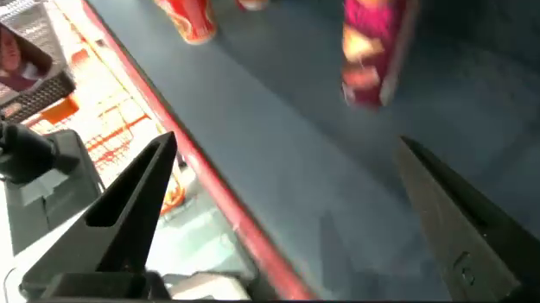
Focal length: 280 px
the noodle cup at (189, 16) distance from viewpoint:
0.429 m.
front-most of pixel (205, 31), the standing can at (371, 52):
The standing can at (371, 52).
pixel (322, 100) observed depth:
0.375 m.
measured depth of pixel (206, 49):
0.485 m.
farther item, pixel (200, 34) vs pixel (34, 108):
Pixel (34, 108).
distance from camera to pixel (187, 126):
0.404 m.
Distance (the noodle cup at (189, 16), pixel (322, 100)):
0.244 m.
